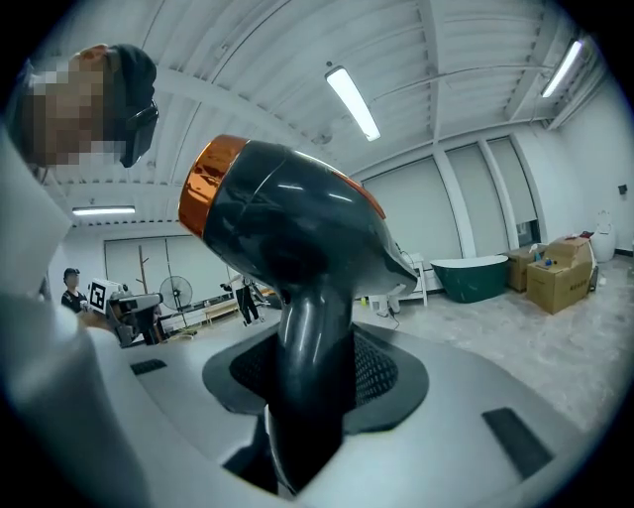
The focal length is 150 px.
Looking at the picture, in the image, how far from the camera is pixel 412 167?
8.193 feet

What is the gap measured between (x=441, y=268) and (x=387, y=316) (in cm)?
112.3

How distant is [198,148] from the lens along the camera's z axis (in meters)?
1.47

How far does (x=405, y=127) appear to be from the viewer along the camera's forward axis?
183.6 cm

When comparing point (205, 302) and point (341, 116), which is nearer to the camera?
point (341, 116)

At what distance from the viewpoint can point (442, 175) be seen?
2.16 metres

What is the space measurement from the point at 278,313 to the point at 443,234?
4108 millimetres

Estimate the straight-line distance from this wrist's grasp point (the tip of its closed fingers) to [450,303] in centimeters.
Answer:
285.6

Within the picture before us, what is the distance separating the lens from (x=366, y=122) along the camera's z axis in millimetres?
1378

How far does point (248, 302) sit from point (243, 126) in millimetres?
3285

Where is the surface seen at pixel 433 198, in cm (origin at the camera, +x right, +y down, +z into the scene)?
(223.2, -102.0, 238.2)

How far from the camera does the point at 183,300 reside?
10.144ft

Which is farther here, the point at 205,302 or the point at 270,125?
the point at 205,302

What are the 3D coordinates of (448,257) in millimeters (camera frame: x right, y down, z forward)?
(2508, 108, 2344)

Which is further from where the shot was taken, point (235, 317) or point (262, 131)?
point (235, 317)

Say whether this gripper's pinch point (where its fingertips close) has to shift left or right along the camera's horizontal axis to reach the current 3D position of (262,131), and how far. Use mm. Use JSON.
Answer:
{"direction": "left", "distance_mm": 727}

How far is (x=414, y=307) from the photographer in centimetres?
219.3

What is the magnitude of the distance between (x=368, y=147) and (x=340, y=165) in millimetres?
666

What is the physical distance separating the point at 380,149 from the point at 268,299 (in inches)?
176.49

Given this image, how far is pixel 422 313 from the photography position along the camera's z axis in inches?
75.62

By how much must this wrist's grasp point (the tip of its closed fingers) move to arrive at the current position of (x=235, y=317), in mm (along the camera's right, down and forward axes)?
(-2342, 1835, 3661)

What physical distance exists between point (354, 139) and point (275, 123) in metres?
1.34

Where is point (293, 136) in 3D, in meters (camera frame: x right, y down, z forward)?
(-0.312, -1.508, 1.666)

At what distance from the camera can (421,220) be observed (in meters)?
2.57

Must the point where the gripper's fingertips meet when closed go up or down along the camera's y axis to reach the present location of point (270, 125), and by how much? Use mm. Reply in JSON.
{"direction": "up", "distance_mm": 1473}

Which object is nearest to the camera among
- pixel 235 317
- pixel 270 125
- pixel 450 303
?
pixel 270 125

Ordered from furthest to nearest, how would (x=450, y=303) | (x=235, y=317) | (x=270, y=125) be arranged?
(x=235, y=317)
(x=450, y=303)
(x=270, y=125)
